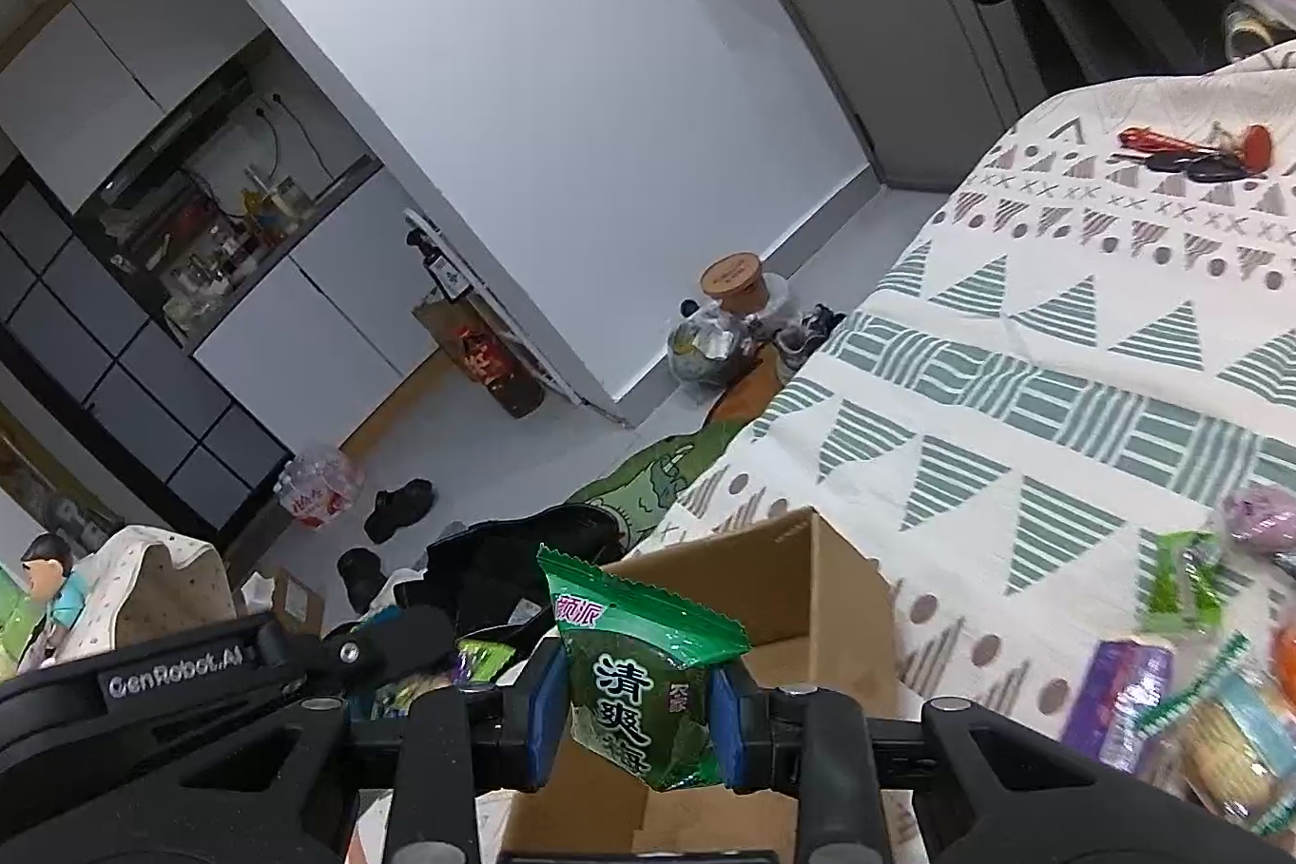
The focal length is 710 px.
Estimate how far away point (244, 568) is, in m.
2.56
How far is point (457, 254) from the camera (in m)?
1.49
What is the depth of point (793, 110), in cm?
150.3
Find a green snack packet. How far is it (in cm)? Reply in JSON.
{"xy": [644, 696], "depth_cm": 12.6}
